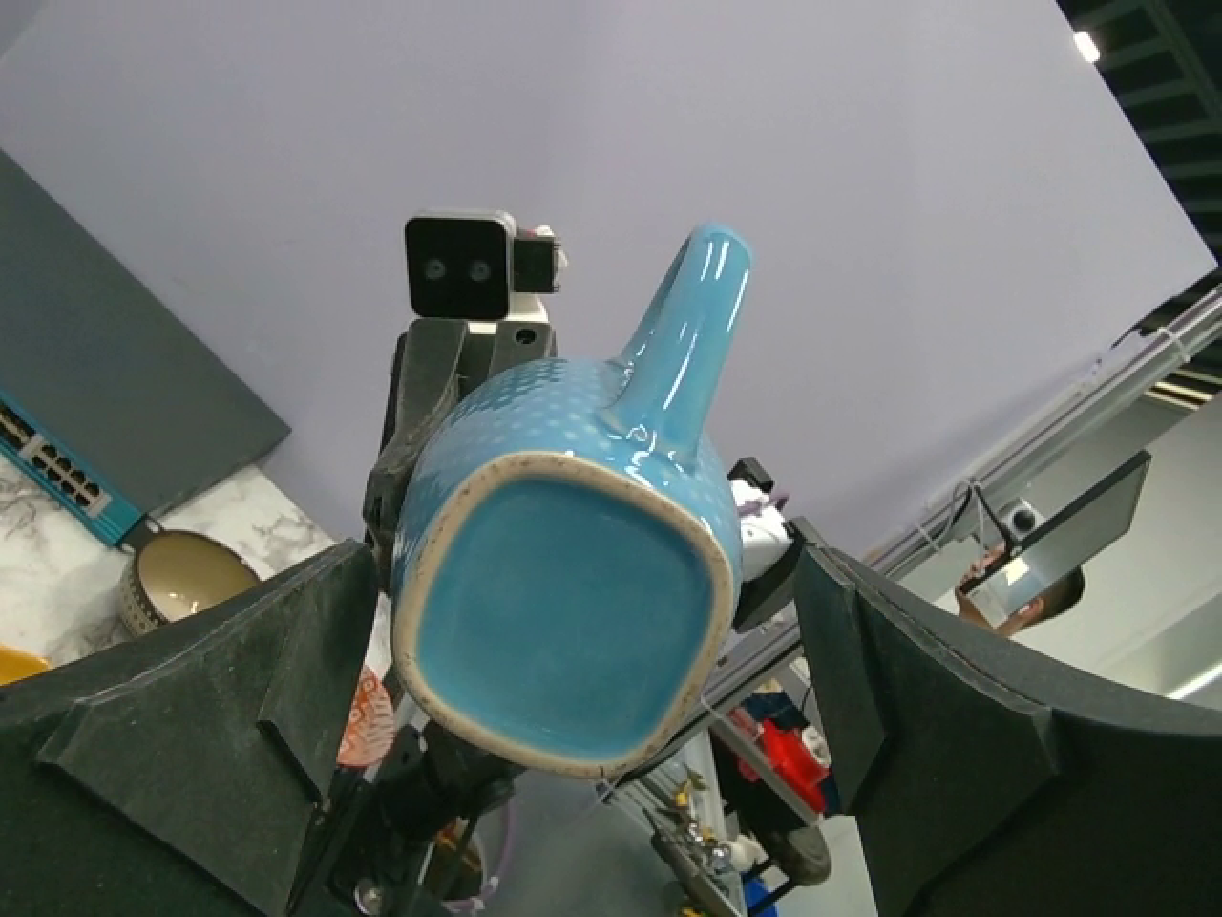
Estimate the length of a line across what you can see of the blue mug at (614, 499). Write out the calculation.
Real size ≈ 5.7 cm
Opposite edges: (407, 494), (733, 503)
Size in pixels = √((733 − 407)² + (503 − 494)²) = 326 px
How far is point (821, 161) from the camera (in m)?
0.772
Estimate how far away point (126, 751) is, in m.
0.076
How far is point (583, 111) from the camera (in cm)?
77.1
